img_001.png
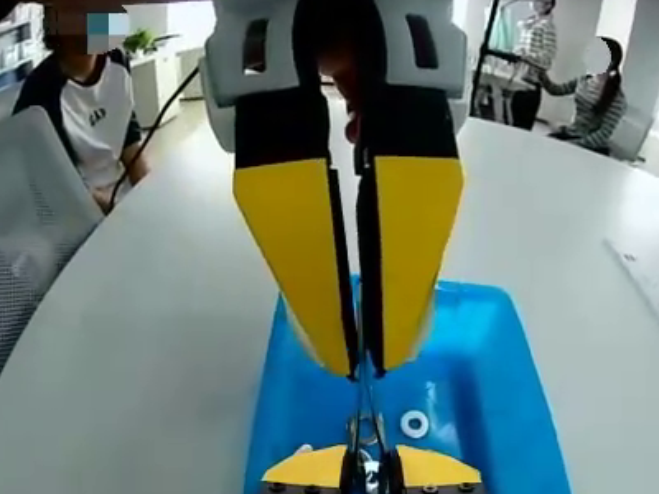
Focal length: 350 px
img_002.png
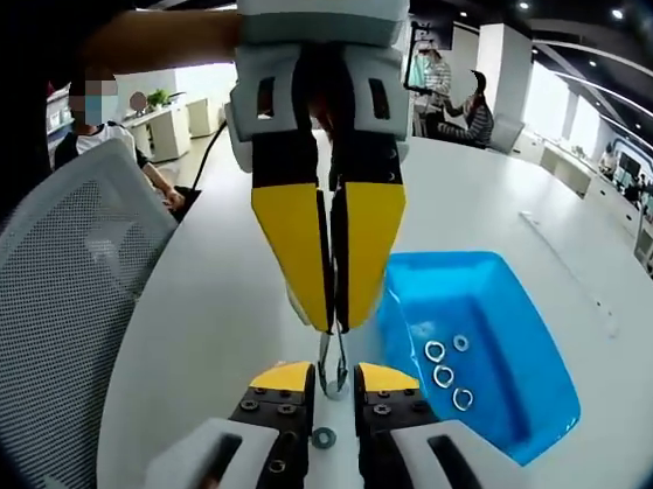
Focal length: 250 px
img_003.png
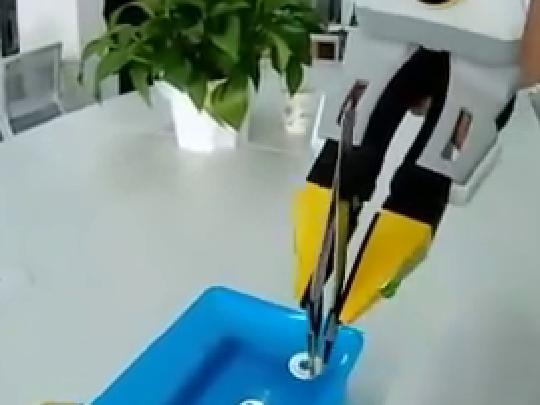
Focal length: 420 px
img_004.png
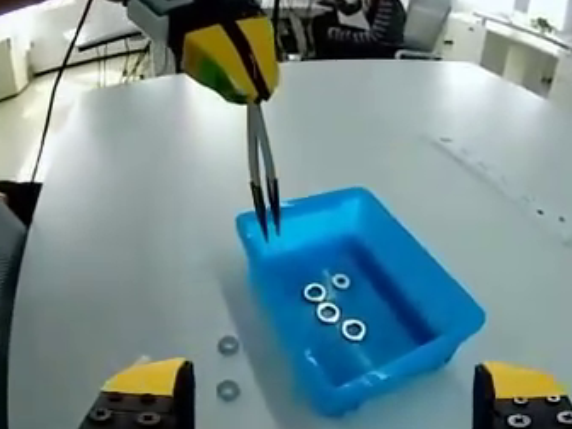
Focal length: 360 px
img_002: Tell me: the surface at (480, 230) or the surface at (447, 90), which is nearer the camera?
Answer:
Looks like the surface at (480, 230).
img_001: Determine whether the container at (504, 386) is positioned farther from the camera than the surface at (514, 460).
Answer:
yes
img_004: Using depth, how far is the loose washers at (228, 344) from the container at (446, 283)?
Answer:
About 16.3 cm apart.
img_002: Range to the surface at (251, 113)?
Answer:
8.2 cm.
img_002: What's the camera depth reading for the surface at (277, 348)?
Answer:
Close to 17.2 cm.
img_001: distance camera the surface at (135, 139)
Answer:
Roughly 94.7 cm from the viewpoint.
